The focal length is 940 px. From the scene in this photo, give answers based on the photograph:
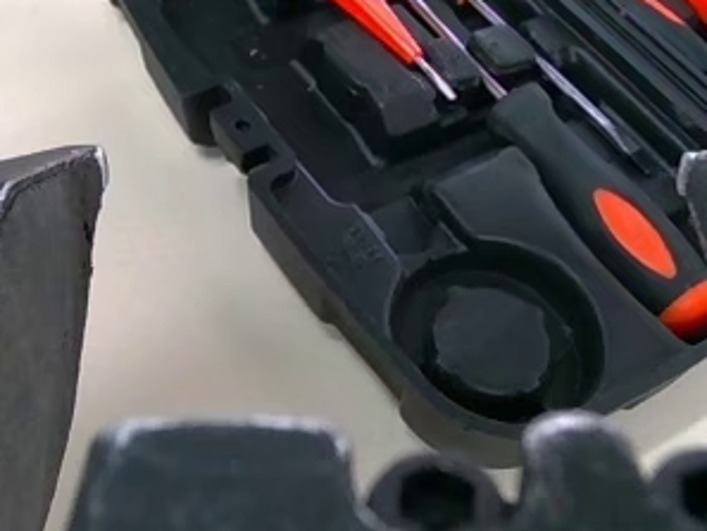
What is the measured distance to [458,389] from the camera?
0.779 ft

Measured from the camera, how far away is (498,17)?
1.041ft

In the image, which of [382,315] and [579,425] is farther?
[382,315]

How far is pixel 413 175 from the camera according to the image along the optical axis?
281mm

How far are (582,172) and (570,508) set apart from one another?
0.774ft

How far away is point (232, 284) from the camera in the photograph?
0.25 m

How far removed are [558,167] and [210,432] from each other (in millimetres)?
235

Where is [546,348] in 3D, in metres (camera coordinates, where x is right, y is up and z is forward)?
(0.049, -0.021, 0.245)

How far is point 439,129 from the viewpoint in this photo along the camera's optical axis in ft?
0.94

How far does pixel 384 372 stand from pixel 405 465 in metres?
0.18

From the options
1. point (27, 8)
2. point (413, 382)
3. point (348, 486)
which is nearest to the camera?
point (348, 486)

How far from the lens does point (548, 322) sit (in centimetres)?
25.3

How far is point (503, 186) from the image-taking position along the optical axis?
0.27 m

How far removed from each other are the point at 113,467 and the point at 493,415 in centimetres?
18.8

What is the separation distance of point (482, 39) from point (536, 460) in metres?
0.27

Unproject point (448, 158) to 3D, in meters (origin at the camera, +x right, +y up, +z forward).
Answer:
(0.029, 0.033, 0.287)

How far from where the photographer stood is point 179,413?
22.8cm

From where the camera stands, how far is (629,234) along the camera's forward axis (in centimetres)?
26.4

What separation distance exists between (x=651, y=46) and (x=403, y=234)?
0.12 meters

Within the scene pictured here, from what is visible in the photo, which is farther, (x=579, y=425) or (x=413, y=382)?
(x=413, y=382)

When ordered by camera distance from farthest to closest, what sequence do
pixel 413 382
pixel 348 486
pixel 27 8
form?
1. pixel 27 8
2. pixel 413 382
3. pixel 348 486

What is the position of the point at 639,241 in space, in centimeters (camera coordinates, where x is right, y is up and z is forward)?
(7.9, 0.7, 26.2)

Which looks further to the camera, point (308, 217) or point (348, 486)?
point (308, 217)
